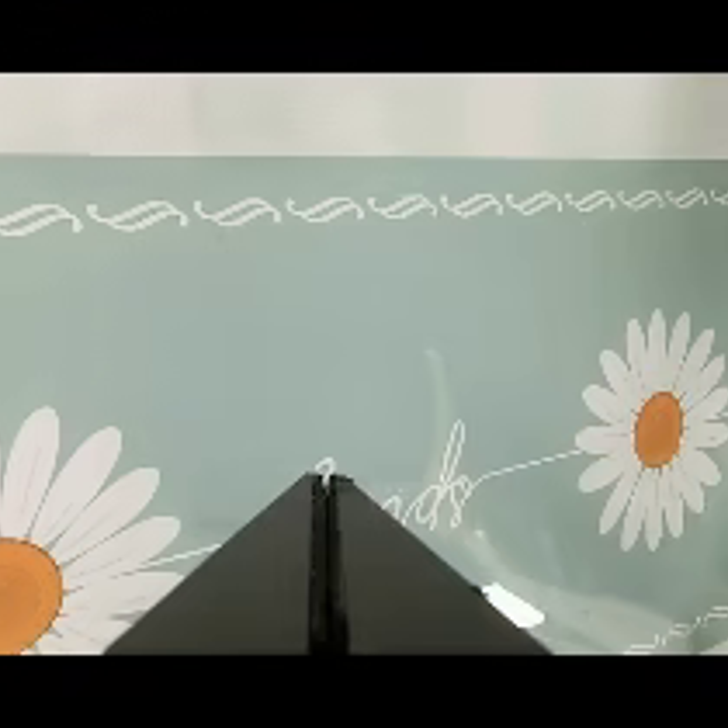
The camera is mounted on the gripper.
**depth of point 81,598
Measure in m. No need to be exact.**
Roughly 0.26m from the viewpoint.

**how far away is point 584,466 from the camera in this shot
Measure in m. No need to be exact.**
Roughly 0.39m.

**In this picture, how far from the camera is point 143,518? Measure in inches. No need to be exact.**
That's 11in.

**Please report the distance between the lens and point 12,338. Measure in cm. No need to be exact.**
25cm from the camera.

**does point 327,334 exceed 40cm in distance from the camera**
No

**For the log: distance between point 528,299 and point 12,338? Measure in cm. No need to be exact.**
roughly 21cm

